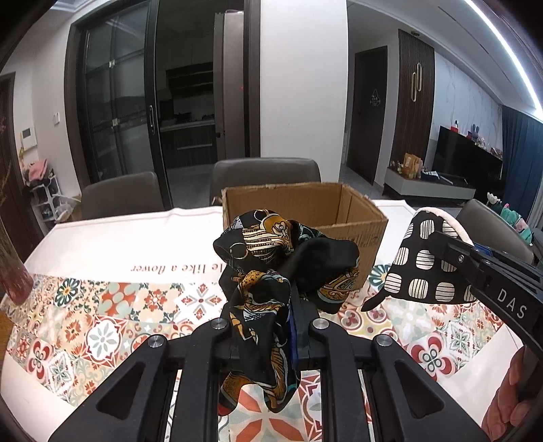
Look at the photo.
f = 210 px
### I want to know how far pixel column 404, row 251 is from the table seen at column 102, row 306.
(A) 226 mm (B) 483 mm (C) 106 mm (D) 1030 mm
(B) 483 mm

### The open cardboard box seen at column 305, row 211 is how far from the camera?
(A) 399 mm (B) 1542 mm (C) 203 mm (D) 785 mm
(A) 399 mm

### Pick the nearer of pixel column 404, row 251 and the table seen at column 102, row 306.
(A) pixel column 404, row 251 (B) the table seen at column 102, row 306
(A) pixel column 404, row 251

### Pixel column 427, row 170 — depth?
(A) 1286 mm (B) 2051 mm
(B) 2051 mm

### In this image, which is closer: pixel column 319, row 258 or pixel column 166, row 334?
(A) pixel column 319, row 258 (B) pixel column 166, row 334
(A) pixel column 319, row 258

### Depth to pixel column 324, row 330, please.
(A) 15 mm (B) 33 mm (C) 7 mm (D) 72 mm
(D) 72 mm

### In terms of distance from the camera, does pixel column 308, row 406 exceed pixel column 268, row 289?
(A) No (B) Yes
(B) Yes

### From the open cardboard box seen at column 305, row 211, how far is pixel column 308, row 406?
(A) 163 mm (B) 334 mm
(B) 334 mm

